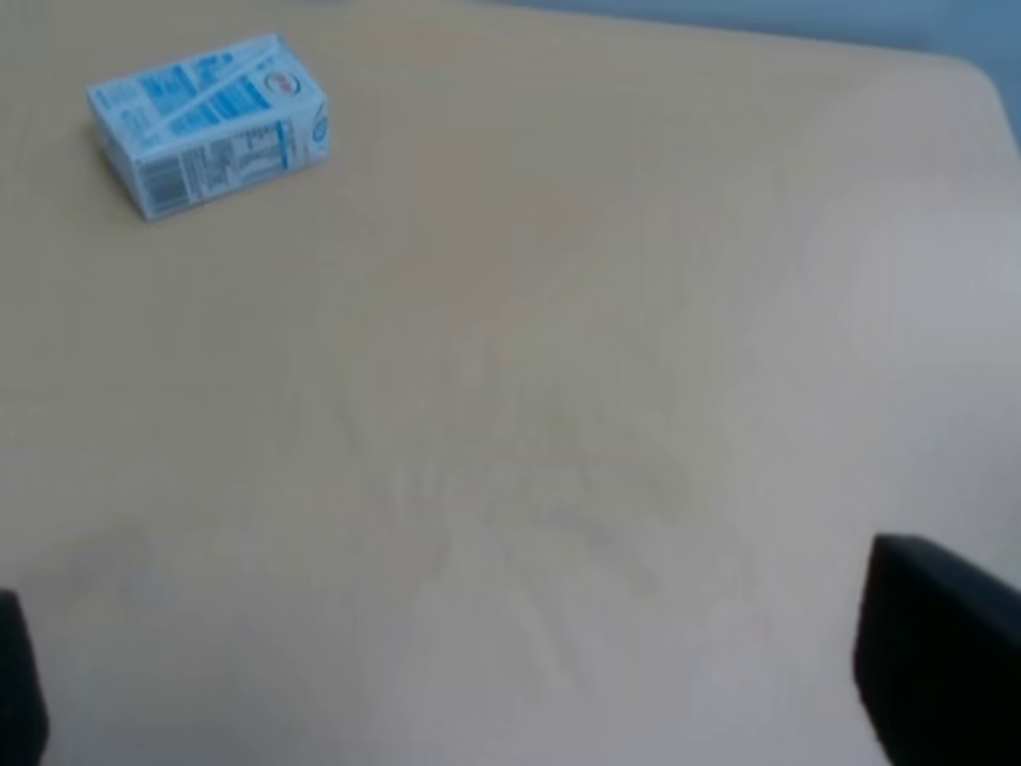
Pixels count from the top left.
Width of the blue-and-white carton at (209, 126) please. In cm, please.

About 6.8cm, judging by the image.

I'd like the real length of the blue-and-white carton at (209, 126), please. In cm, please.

That's around 11.1cm.

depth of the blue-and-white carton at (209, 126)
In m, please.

Roughly 0.479m from the viewpoint.

